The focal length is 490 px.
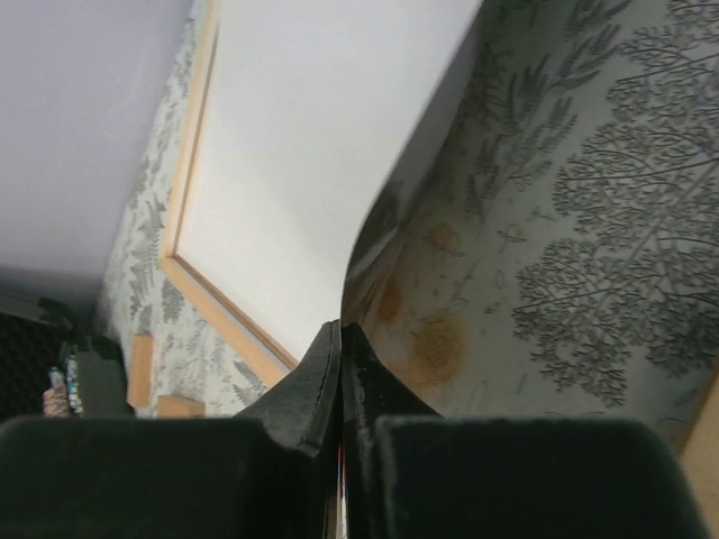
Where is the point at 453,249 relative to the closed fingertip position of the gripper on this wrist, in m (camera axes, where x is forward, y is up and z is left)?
(0.069, 0.029, -0.047)

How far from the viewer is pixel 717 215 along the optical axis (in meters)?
0.145

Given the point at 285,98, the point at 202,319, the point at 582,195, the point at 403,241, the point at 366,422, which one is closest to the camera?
the point at 366,422

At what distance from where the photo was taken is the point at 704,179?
14.9cm

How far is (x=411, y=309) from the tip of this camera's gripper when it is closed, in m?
0.090

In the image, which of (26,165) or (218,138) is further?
(26,165)

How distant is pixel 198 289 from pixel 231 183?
0.089 m

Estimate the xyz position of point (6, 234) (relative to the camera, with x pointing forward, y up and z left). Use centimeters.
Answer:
(57.2, 4.3, 43.0)

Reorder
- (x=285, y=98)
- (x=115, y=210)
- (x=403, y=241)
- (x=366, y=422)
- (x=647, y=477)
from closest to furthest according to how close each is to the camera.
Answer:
1. (x=647, y=477)
2. (x=366, y=422)
3. (x=403, y=241)
4. (x=285, y=98)
5. (x=115, y=210)

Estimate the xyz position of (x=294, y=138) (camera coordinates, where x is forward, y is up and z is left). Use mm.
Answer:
(322, 87, 43)

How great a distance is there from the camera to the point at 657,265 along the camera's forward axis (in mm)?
156

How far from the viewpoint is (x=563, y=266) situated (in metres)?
0.179

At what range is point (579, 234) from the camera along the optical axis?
0.577 ft

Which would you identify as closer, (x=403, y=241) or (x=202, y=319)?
(x=403, y=241)

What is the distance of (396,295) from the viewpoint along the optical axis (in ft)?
0.794

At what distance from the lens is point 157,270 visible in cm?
51.1

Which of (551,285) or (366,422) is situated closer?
(366,422)

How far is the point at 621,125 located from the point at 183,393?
39.9 cm

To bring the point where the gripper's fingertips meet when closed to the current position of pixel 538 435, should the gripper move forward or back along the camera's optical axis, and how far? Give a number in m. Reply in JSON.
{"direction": "back", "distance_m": 0.116}

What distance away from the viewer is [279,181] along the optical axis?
1.099 ft

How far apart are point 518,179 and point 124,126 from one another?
50.6 centimetres

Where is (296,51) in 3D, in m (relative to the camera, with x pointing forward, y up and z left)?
(0.330, 0.149, 0.044)

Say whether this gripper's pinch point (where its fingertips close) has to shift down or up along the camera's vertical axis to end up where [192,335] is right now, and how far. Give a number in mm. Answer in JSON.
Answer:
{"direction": "down", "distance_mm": 39}

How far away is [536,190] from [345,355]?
0.117 m

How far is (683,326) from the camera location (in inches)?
5.89

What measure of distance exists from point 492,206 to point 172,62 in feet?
1.514

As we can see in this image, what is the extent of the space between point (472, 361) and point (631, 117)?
0.354 feet
